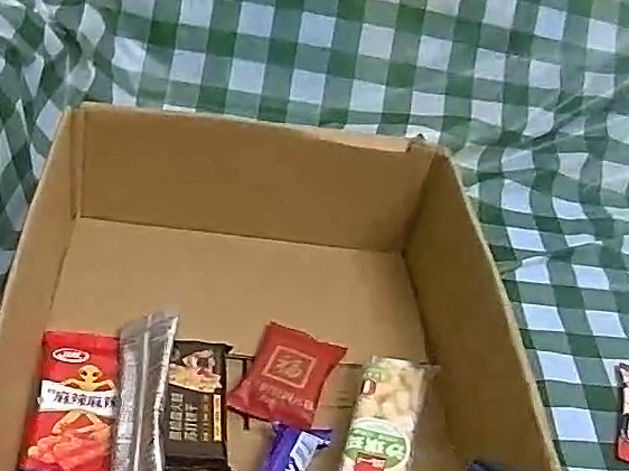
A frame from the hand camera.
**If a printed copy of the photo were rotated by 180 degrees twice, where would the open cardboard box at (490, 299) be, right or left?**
right

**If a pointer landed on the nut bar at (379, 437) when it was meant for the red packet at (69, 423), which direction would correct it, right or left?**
left

